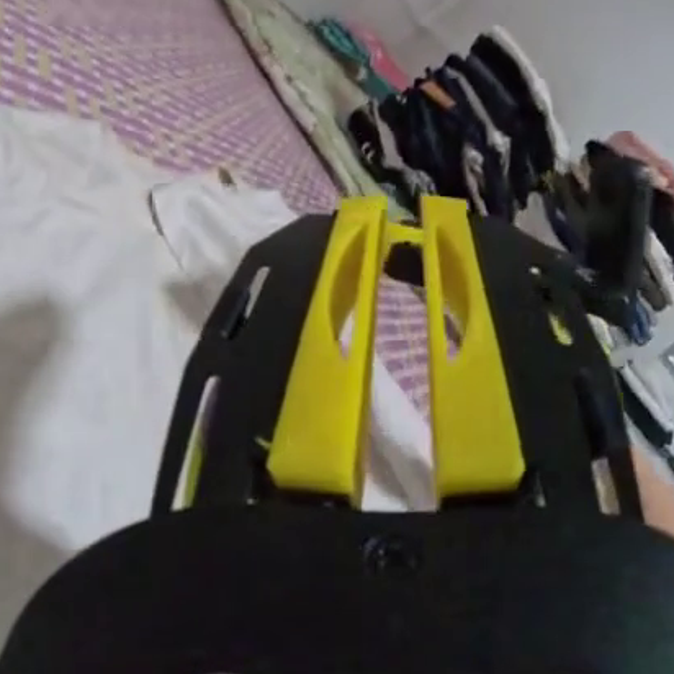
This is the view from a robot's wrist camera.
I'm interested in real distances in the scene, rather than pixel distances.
Measured point to point, the point at (586, 84) and the point at (112, 31) are 198.7 cm apart.
As for the point at (507, 179) and the point at (586, 84), the farther away is the point at (586, 84).
The distance between the lens and the point at (161, 151) is 45.5 cm.
Of the point at (112, 31) and the point at (499, 62), the one nearer the lens is the point at (112, 31).
Between the point at (602, 64) and the point at (80, 28), the more distant from the lens is the point at (602, 64).
